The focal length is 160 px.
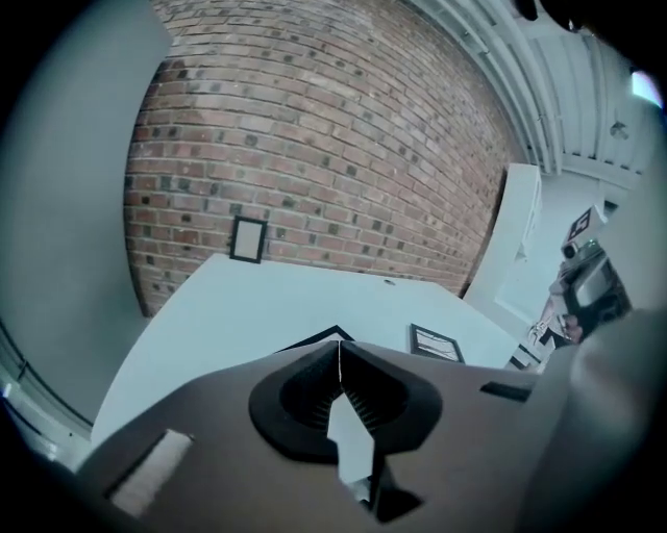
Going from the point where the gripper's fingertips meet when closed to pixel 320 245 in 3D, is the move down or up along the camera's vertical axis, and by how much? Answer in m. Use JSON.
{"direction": "up", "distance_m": 0.131}

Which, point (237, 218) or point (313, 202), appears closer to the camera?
point (237, 218)

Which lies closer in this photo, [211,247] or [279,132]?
[279,132]

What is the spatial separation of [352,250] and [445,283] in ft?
2.930

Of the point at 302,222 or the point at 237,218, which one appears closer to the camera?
the point at 237,218

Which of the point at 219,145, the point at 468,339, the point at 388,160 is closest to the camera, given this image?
the point at 219,145

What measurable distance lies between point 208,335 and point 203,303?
0.096 meters

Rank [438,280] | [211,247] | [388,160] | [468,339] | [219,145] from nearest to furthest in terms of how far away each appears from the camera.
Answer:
[219,145]
[468,339]
[211,247]
[388,160]
[438,280]

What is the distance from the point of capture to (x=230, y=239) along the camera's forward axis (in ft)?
1.649

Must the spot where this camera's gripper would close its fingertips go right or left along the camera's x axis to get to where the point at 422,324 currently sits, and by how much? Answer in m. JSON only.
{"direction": "right", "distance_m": 0.265}

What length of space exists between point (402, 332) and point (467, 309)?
57.0cm

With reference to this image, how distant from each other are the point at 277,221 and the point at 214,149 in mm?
334

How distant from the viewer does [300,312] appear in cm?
36.1

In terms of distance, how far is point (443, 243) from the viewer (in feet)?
2.909

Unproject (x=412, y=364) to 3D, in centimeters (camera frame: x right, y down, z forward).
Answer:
(3.7, 4.9, 6.4)

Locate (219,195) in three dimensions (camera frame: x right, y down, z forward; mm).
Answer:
(-392, -233, 433)

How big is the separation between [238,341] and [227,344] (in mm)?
18

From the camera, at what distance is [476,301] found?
105.8cm

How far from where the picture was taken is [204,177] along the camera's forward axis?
1.284ft

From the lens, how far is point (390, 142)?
542mm

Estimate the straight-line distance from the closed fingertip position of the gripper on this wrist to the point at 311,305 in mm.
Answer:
304

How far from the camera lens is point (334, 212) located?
59.4 cm

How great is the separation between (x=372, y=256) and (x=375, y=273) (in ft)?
0.325

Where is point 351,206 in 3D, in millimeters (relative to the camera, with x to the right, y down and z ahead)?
(62, -231, 607)

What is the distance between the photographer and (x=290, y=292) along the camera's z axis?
1.417 ft

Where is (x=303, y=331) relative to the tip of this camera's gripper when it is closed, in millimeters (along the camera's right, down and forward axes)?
(-75, 86, 198)

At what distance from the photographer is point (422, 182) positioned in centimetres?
66.6
